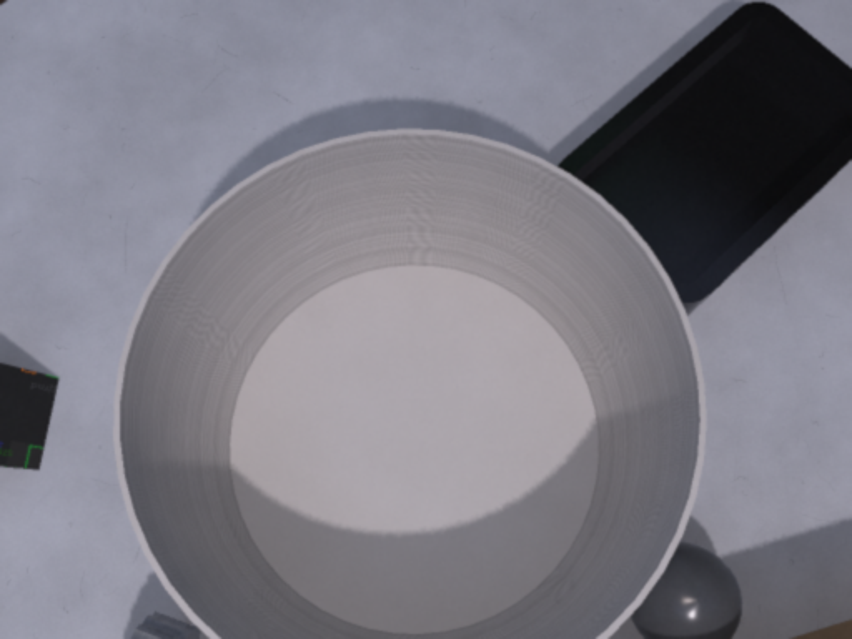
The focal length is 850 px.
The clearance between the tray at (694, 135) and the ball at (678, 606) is 9.7 centimeters.
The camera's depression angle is 73°.
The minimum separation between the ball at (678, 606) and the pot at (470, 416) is 1.5 centimeters.
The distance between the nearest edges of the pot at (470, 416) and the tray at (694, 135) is 2.9 centimeters.
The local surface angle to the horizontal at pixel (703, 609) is 9°.
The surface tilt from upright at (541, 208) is 5°.
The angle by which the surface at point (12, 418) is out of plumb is 38°.
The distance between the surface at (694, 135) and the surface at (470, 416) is 17.2 centimeters.
